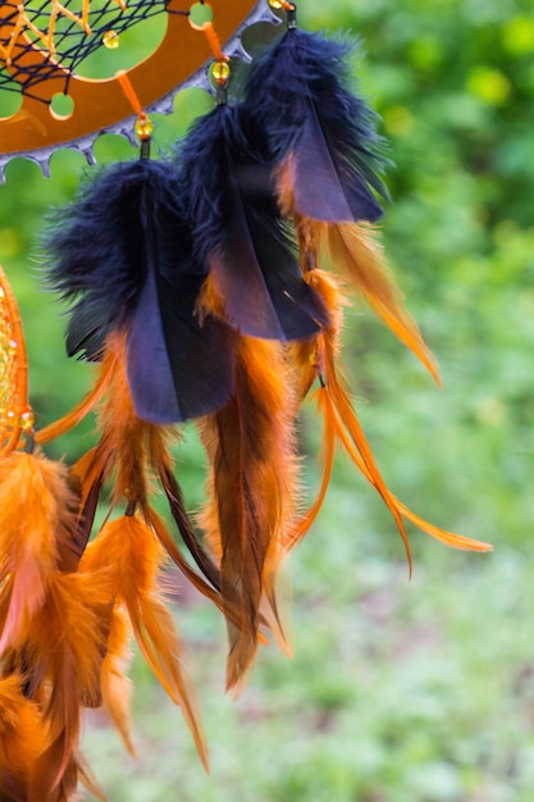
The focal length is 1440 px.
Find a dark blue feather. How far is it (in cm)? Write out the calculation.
Pixel: (142, 291)
Edge pixels: (99, 178), (191, 417)
Span in the image = √((191 − 99)² + (417 − 178)²) = 256 px
Physical span ≈ 8.2 cm
Depth = focal length × physical span / span in the image = 1440 × 8.2 / 256 = 46.1 cm
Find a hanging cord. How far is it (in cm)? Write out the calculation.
Pixel: (141, 114)
Edge pixels: (122, 69), (149, 158)
Span in the image = √((149 − 122)² + (158 − 69)²) = 93 px
Physical span ≈ 3.0 cm
Depth = focal length × physical span / span in the image = 1440 × 3.0 / 93 = 46.5 cm
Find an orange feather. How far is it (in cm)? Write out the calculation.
Pixel: (250, 488)
Edge pixels: (234, 686), (258, 340)
Span in the image = √((258 − 234)² + (686 − 340)²) = 347 px
Physical span ≈ 11.7 cm
Depth = focal length × physical span / span in the image = 1440 × 11.7 / 347 = 48.6 cm
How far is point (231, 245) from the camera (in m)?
0.457
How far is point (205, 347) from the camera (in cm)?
45.7
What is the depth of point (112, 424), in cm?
46.8
